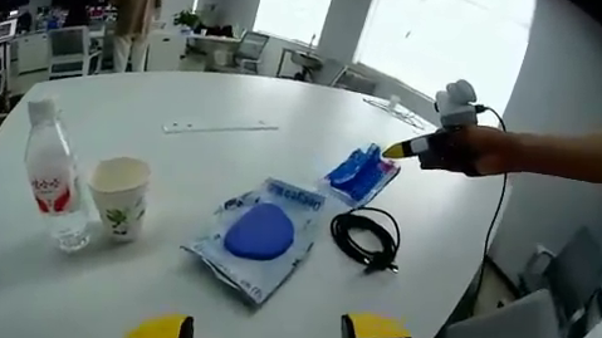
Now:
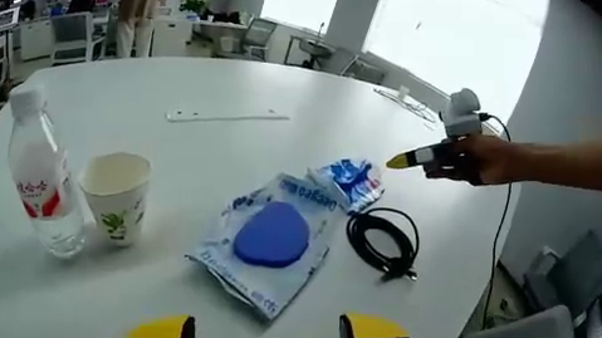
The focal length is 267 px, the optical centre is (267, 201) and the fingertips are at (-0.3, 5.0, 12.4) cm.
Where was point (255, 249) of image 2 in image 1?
[244, 244]
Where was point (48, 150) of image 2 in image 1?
[61, 152]
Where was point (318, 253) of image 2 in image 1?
[302, 247]
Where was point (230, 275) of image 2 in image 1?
[222, 265]
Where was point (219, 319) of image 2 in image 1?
[211, 304]
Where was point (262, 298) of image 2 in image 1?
[250, 286]
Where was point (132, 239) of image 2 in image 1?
[133, 235]
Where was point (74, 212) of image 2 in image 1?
[82, 210]
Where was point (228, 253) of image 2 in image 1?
[219, 246]
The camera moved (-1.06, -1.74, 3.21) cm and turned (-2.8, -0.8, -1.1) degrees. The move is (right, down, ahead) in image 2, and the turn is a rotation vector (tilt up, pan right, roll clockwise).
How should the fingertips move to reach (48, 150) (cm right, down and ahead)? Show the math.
In image 1: (61, 152)
Lens distortion: too large to triangulate
Depth ≈ 15.2 cm
Right of the camera ≈ -17.1 cm
Down from the camera ≈ -4.0 cm
From the fingertips = (right, down, depth) - fingertips = (-17.1, -4.0, 15.2) - (-0.3, 5.0, 12.4) = (-16.8, -9.0, 2.8) cm
Between the fingers? no
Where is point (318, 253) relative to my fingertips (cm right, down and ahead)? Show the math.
In image 1: (302, 247)
Lens distortion: small
Corrected for the turn = (302, 247) rotated by (2.8, 0.8, 1.1) degrees = (305, 234)
Disparity in y = 234 - 253 = -19 px
Pixels from centre = 234 - 201 = 33 px
Depth = (focal length · move down - pixels from centre · move ahead) / disparity = (267 · (-1.74) - 33 · 3.21) / (-19) = (-464.58 - 105.93) / (-19) = -570.51 / (-19) = 30.0 cm
Right of the camera ≈ 5.9 cm
Down from the camera ≈ 6.0 cm
From the fingertips = (right, down, depth) - fingertips = (5.9, 6.0, 30.0) - (-0.3, 5.0, 12.4) = (6.2, 1.0, 17.6) cm
Between the fingers? no
